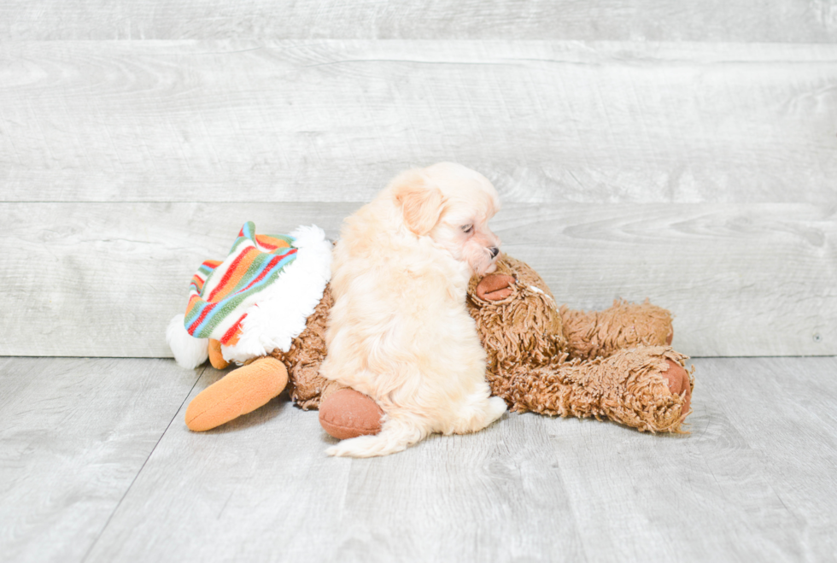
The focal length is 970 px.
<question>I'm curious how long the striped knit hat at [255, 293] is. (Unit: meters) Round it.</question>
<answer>The longest side of the striped knit hat at [255, 293] is approximately 0.14 meters.</answer>
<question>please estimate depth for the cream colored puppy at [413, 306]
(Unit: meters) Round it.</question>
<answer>The camera sees the cream colored puppy at [413, 306] at a depth of 0.64 meters.</answer>
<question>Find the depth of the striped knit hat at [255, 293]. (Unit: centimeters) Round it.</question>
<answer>The distance between the lens and the striped knit hat at [255, 293] is 69 centimeters.</answer>
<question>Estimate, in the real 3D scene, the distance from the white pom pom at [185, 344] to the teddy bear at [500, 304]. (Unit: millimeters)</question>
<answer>The vector from the white pom pom at [185, 344] to the teddy bear at [500, 304] has a length of 257 millimeters.</answer>
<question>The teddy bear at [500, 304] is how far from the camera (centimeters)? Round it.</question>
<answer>The teddy bear at [500, 304] is at a depth of 68 centimeters.</answer>
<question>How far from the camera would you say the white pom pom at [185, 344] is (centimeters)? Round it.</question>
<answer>Seen from the camera, the white pom pom at [185, 344] lies at a depth of 76 centimeters.</answer>
